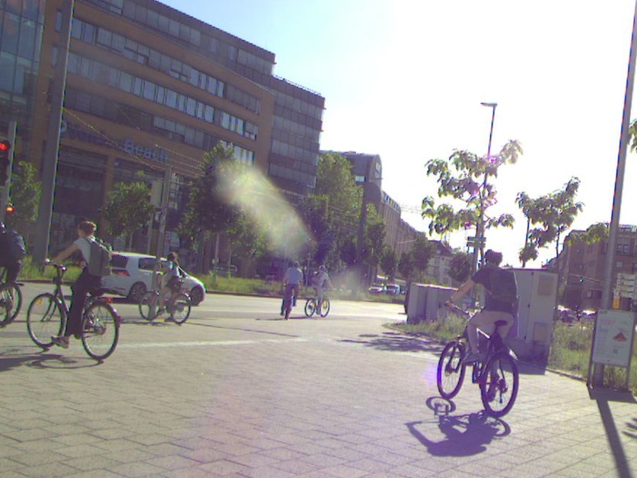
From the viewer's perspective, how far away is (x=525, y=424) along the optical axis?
26.1 feet

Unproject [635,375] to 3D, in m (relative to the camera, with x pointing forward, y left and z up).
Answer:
(12.32, -5.32, -2.18)

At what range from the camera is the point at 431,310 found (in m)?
26.3

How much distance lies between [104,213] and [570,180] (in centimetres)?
4869

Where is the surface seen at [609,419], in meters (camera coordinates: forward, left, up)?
(8.87, -3.53, -2.09)

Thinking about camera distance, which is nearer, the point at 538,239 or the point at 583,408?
the point at 583,408

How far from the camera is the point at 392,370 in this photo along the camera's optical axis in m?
12.0

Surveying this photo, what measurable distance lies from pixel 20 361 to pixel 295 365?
374 cm

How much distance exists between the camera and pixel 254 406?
7.86 metres

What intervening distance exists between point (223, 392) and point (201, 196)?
2901cm

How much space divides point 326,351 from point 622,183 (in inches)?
233

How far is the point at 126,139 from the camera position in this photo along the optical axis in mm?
82790

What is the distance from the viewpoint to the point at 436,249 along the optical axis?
69.0m

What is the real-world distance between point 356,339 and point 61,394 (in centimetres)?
1070

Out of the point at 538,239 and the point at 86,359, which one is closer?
the point at 86,359

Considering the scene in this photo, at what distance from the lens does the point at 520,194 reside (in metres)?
32.7

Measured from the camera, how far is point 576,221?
106ft

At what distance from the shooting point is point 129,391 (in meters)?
8.26

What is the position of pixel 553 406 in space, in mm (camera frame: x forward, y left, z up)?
(9565, -3024, -2058)

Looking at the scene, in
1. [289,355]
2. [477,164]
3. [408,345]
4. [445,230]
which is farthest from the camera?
[445,230]

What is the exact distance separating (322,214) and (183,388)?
128 ft

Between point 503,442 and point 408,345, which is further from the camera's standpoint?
point 408,345

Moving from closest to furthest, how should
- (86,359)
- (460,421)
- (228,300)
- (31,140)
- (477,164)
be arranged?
(460,421) < (86,359) < (477,164) < (228,300) < (31,140)
